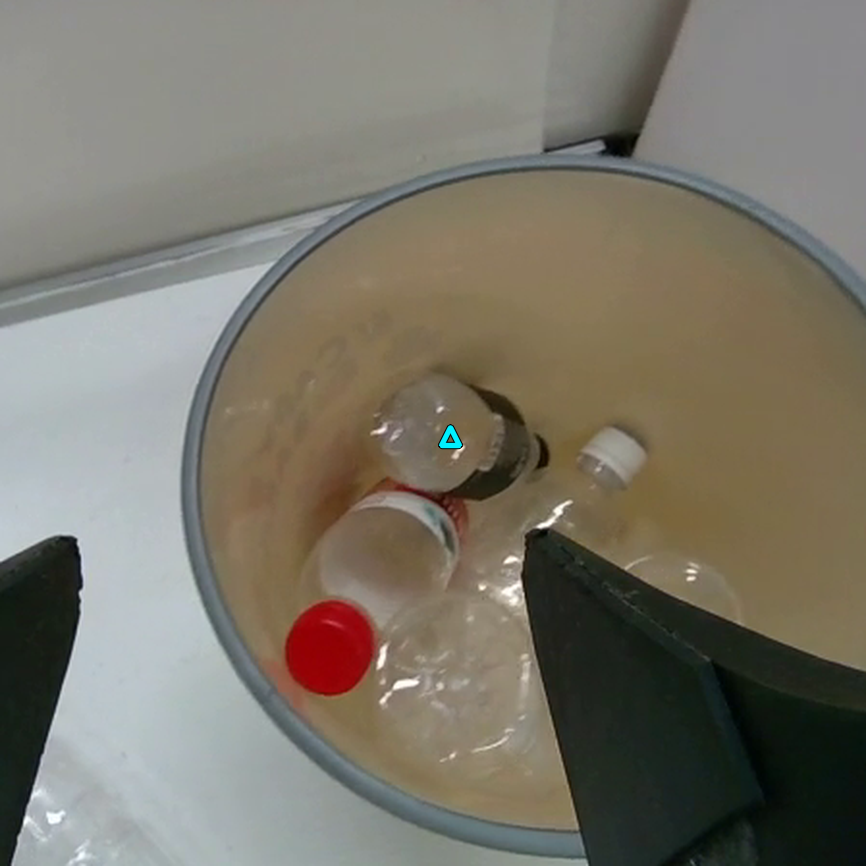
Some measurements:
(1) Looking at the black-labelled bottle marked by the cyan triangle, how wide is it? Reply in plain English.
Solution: Just about 56mm.
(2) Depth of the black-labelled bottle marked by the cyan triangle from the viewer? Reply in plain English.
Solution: Close to 371mm.
